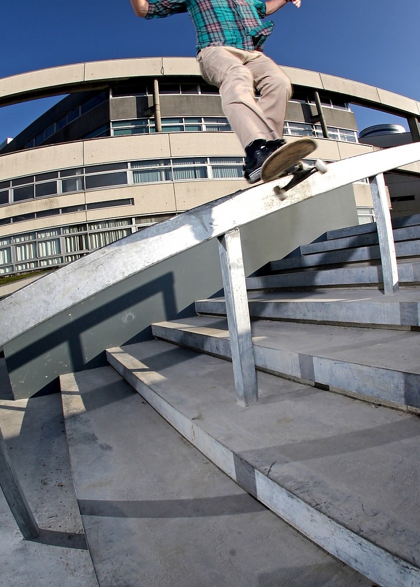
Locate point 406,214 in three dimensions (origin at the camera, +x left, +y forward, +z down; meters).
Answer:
(-13.73, 24.79, -5.43)

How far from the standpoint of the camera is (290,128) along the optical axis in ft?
64.1

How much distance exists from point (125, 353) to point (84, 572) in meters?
2.61

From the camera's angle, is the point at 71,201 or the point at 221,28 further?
the point at 71,201

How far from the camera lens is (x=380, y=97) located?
2094cm

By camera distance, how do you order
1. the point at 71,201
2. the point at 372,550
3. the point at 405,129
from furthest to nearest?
the point at 405,129 → the point at 71,201 → the point at 372,550

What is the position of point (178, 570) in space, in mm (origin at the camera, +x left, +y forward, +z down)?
(90, 950, 794)

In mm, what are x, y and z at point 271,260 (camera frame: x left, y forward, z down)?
(-834, 4775, -419)

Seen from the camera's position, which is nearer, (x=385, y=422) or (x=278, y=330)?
(x=385, y=422)

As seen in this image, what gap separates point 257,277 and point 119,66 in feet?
52.3

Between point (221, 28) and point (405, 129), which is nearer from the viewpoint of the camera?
point (221, 28)

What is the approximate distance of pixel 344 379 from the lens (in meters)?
1.55

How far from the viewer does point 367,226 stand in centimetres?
367

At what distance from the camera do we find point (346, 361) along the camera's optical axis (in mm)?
1548

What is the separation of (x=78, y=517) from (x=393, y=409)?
1519 mm

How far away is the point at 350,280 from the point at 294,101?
19834 mm

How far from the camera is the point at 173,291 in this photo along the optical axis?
14.7 ft

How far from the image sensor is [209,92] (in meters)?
17.2

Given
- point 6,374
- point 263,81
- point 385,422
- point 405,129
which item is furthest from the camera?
point 405,129

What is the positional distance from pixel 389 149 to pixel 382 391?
5.47 feet

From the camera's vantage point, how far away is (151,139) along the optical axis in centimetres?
1536

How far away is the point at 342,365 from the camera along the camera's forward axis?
5.09 feet

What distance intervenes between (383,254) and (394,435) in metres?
1.44
